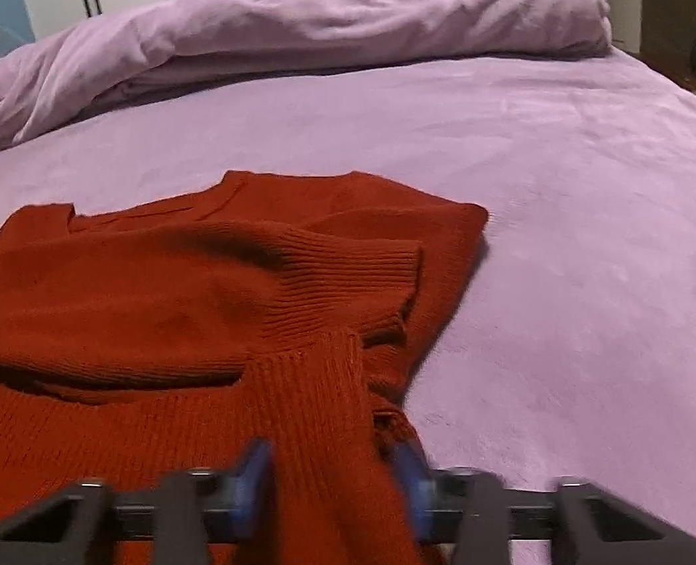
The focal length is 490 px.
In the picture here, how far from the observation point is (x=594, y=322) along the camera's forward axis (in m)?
0.215

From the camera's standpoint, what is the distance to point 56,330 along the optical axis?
24.2 cm

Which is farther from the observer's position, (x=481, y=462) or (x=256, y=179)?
(x=256, y=179)

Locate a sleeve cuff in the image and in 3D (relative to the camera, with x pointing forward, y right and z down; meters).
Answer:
[378,275], at (0.235, 0.015, -0.003)

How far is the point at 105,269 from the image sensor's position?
0.290 metres

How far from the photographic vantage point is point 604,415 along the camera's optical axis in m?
0.173

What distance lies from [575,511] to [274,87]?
2.234 ft

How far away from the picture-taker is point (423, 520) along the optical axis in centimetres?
8.6

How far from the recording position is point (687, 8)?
2.156 metres

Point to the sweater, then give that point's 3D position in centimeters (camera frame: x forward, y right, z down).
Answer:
[140,308], at (25.4, -11.4, 1.2)

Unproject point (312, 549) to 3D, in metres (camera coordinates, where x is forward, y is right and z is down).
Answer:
(0.122, -0.009, 0.073)

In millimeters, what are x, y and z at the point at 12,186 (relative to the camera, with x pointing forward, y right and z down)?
(558, -457, -145)

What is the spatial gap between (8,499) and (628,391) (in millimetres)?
253

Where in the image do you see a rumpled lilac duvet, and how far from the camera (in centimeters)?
(325, 17), 66.3 centimeters

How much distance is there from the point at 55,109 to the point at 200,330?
30.87 inches

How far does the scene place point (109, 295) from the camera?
10.81 inches

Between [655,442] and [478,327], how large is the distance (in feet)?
0.322

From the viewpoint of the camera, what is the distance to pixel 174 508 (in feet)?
0.246

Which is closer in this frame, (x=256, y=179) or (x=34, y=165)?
(x=256, y=179)

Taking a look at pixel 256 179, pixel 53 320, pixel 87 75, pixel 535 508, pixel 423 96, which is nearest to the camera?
pixel 535 508
